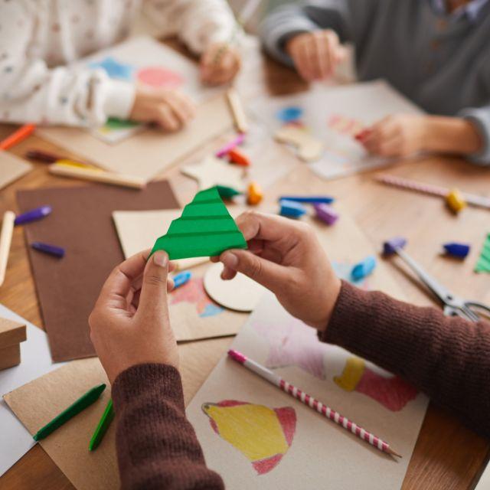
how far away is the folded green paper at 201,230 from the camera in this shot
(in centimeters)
72 cm
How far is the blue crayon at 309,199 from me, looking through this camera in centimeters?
96 cm
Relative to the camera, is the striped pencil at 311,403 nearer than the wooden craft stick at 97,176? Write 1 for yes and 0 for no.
1
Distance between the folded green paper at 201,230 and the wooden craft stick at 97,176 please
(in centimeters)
25 cm
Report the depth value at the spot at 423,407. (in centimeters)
77 cm
